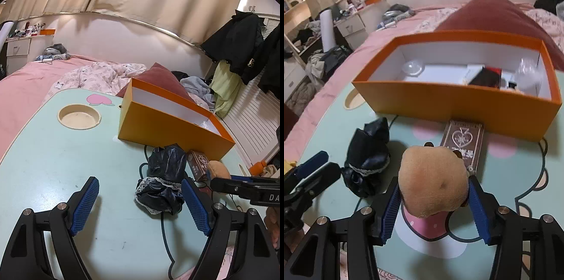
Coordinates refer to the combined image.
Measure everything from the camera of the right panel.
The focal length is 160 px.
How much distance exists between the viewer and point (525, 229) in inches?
2.35

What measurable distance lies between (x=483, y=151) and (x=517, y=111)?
0.195 ft

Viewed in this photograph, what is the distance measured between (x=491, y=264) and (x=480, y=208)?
0.270ft

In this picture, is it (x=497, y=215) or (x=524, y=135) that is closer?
(x=497, y=215)

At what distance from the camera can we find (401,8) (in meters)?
1.090

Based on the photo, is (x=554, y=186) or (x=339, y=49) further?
(x=339, y=49)

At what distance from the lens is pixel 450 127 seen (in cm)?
16.2

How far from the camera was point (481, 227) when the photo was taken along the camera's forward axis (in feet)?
0.238

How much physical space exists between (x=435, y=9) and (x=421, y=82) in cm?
143.0

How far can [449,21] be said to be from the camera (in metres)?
0.273

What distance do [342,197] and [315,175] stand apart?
0.252ft

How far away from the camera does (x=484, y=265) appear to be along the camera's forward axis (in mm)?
101

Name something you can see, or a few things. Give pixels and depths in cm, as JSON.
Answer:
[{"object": "orange box", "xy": [459, 99], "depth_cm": 13.6}]

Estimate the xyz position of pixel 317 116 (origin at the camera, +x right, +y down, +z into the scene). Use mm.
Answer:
(-579, -123, 699)

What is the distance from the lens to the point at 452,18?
27.3 cm

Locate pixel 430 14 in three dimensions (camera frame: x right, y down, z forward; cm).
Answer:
(3.0, -104.7, 99.6)

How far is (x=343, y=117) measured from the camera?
0.871 ft
